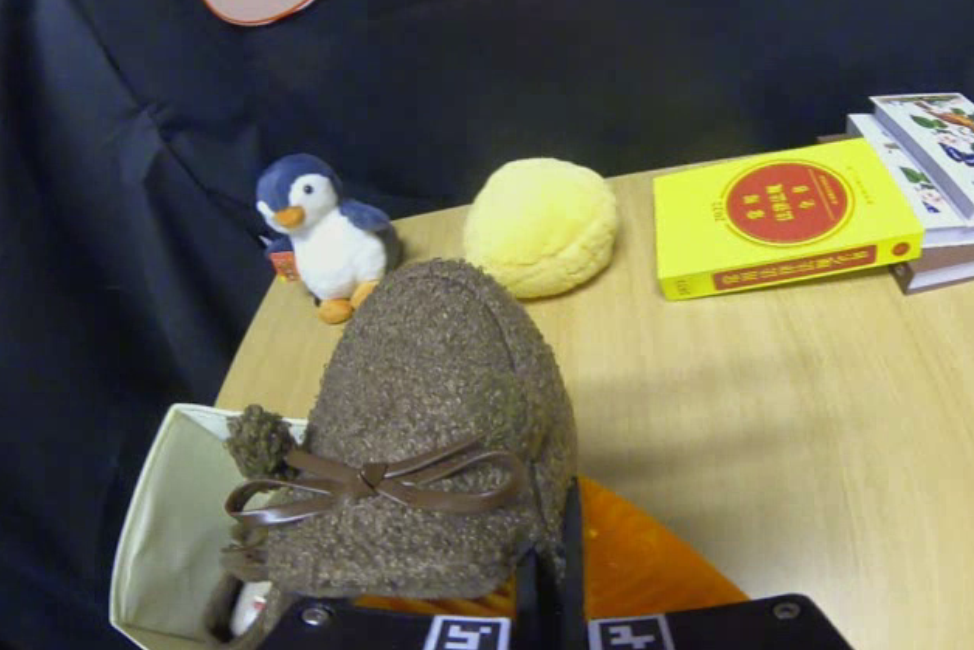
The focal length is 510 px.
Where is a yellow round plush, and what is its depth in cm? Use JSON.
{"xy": [542, 224], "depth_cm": 48.4}
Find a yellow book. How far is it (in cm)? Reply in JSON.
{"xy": [784, 219], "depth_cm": 46.3}
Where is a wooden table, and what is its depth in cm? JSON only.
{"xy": [914, 444], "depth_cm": 31.4}
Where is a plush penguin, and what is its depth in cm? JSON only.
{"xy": [324, 233], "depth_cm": 55.8}
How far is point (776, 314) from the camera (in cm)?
44.9
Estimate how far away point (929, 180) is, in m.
0.419
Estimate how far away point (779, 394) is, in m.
0.389
